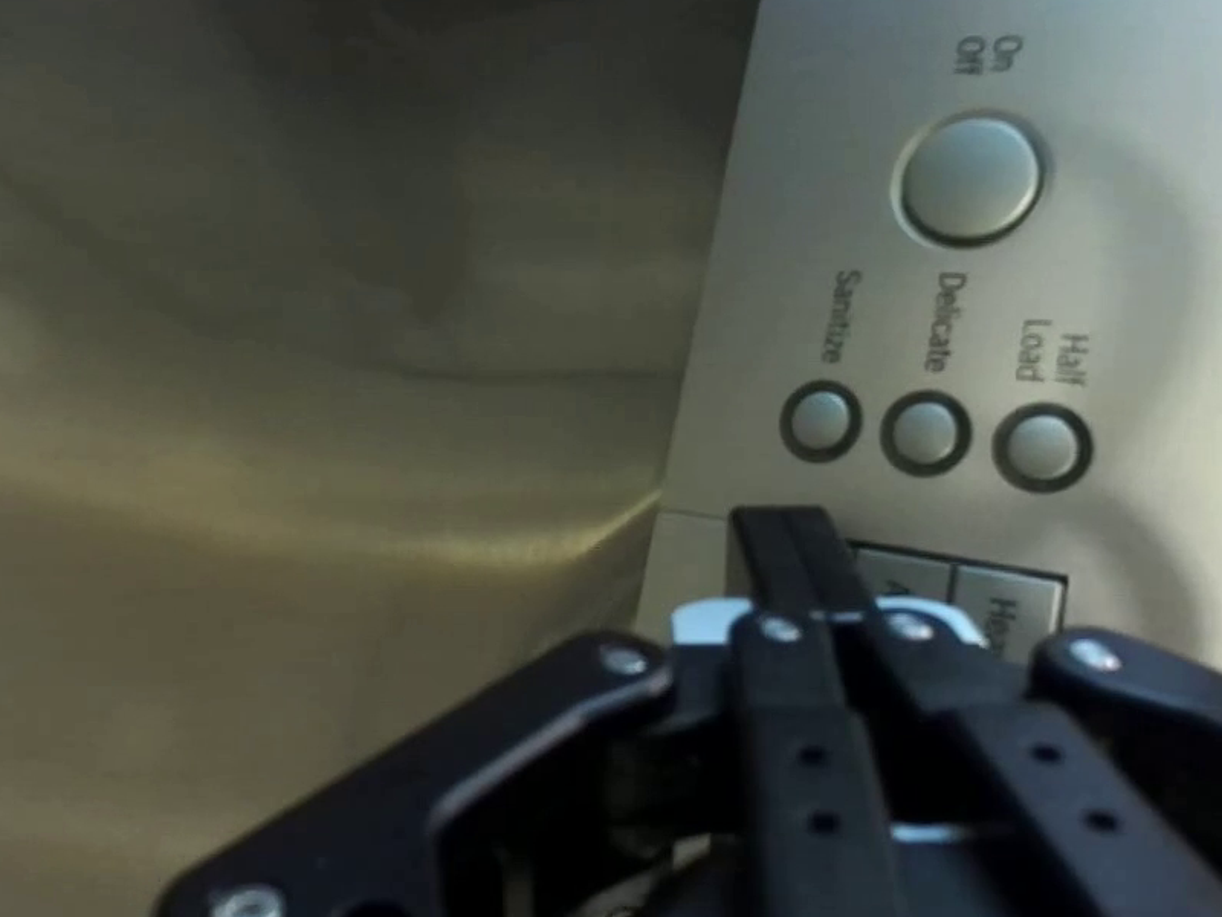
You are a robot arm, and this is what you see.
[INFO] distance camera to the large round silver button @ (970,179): 0.179 metres
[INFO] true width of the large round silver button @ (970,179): 0.021 metres
